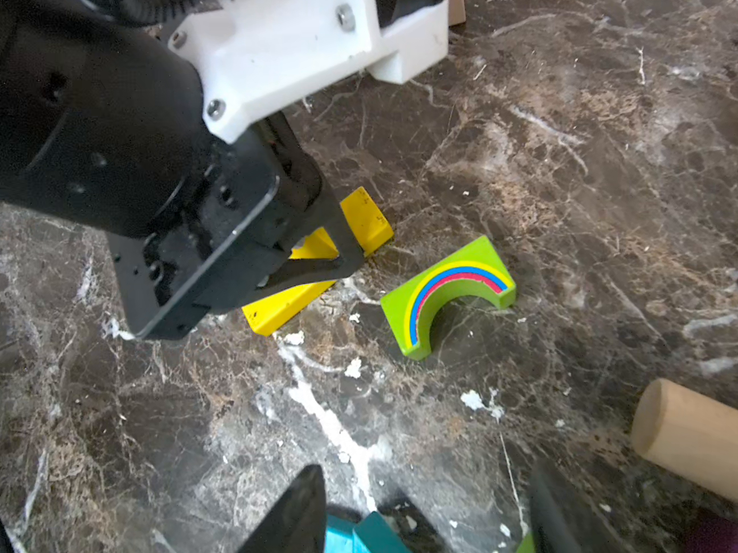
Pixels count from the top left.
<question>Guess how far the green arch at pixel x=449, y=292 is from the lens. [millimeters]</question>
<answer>181mm or so.</answer>
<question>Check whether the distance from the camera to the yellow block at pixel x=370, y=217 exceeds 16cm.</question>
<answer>yes</answer>
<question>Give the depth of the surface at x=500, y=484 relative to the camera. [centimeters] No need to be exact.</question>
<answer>I'd estimate 17cm.</answer>
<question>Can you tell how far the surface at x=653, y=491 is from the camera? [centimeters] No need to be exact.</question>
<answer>About 15cm.</answer>
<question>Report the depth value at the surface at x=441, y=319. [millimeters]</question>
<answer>The camera is 198mm from the surface at x=441, y=319.</answer>
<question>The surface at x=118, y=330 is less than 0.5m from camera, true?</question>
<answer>yes</answer>
